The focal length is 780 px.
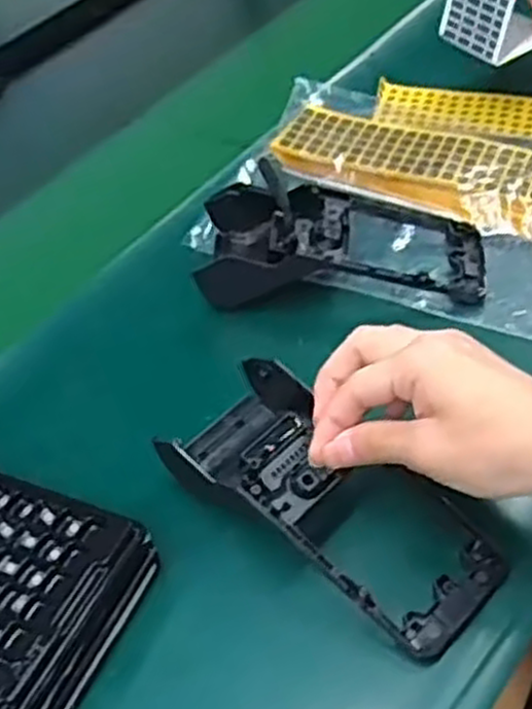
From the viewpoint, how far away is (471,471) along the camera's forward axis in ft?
1.075

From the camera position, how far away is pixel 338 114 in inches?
24.96

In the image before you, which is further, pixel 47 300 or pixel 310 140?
pixel 47 300

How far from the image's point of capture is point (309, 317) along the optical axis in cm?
51.7

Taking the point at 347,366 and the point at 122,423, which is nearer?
the point at 347,366

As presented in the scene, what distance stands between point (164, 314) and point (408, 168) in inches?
7.96

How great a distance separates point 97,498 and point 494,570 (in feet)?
0.706

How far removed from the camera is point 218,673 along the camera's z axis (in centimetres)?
35.6

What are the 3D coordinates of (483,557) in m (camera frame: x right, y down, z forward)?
(0.107, 0.099, 0.366)

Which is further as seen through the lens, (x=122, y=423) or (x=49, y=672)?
(x=122, y=423)

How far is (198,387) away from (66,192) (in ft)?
1.124

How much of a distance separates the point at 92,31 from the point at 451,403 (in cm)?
70.4

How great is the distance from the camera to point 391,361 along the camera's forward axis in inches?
13.81

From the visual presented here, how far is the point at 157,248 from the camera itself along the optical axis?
574mm

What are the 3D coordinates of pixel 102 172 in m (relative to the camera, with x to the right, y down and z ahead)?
(-0.143, -0.155, 0.775)

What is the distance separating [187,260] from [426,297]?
0.539 ft

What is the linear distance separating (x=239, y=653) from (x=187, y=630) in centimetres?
2.9

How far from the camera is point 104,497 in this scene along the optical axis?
0.432 metres

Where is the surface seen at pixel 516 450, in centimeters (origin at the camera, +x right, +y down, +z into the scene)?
(10.5, 4.0, 31.7)

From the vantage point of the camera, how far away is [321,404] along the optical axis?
388mm

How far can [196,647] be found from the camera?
36.6 cm

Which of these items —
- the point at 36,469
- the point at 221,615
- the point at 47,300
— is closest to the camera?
the point at 221,615

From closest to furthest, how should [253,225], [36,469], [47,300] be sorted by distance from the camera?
[36,469], [253,225], [47,300]
